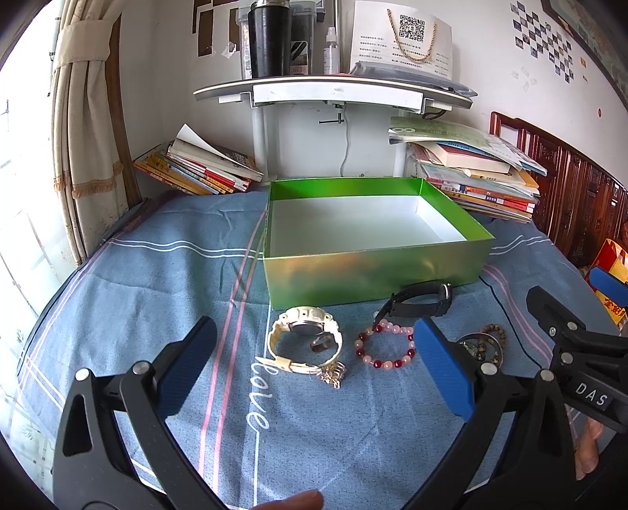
### Is the empty green box at <376, 270> farther from the camera than the white shelf stand at <333, 90>? Answer yes or no.
no

### Which is nearer in depth, the cream watch at <304, 339> or the surface at <184, 72>?
the cream watch at <304, 339>

### Checking: how far is the surface at <176, 316> from my camera right now? No need to be exact.
24 centimeters

